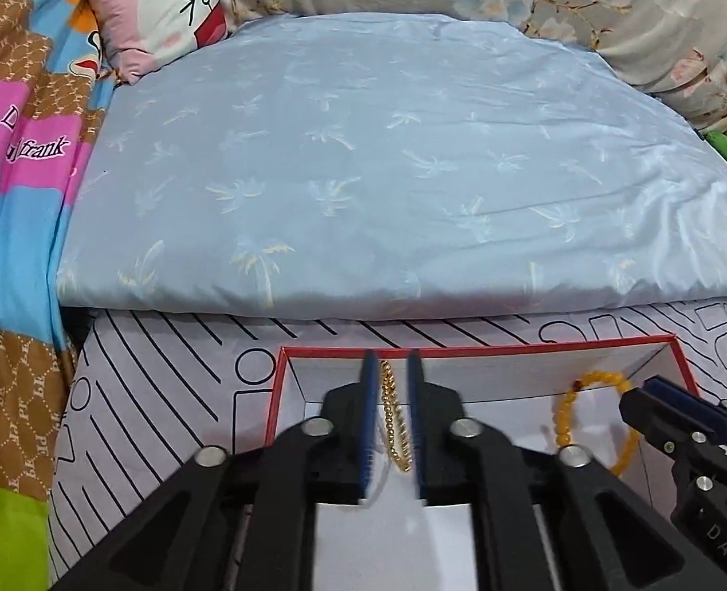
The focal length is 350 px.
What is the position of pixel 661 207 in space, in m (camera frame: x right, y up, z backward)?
(0.339, 0.093, -0.286)

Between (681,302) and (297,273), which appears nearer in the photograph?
(297,273)

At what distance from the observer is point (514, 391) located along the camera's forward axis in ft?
0.622

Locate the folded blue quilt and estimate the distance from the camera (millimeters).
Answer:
(392, 153), 298 millimeters

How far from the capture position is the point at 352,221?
0.793 feet

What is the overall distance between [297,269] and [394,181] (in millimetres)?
116

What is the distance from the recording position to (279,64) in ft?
1.481

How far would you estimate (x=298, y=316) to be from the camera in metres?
0.216

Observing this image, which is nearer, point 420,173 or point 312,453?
point 312,453

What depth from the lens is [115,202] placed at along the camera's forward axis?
24.9 centimetres

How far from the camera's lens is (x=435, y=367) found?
0.535ft

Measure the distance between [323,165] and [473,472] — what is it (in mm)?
267

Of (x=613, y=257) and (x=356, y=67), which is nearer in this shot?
(x=613, y=257)

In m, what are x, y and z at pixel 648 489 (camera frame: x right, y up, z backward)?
(0.184, -0.136, -0.150)

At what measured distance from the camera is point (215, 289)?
0.679ft

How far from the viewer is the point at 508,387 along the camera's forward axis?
0.608ft

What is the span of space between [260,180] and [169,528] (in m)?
0.260

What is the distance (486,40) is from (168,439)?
88.7 cm
